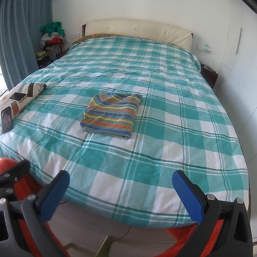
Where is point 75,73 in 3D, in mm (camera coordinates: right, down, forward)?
(-418, -450, 835)

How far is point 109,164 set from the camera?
0.343 m

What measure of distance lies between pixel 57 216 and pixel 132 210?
659 mm

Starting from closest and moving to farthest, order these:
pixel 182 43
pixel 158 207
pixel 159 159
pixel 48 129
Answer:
pixel 158 207 → pixel 159 159 → pixel 48 129 → pixel 182 43

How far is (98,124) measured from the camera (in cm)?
43.6

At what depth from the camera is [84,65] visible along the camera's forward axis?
995 mm

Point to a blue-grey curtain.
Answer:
(15, 39)

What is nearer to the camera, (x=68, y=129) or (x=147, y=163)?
(x=147, y=163)

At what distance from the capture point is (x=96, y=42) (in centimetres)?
138.0

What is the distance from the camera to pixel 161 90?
0.658m

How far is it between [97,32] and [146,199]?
6.828 feet

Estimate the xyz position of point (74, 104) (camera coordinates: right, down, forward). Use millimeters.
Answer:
(-260, -122, 543)

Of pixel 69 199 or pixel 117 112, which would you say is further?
pixel 117 112

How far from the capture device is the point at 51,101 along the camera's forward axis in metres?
0.556

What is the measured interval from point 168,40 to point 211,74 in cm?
76.0

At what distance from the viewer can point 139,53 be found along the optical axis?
124.9 cm

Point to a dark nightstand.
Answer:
(208,73)

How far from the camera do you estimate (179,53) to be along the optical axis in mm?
1257

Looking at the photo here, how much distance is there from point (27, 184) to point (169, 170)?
0.475m
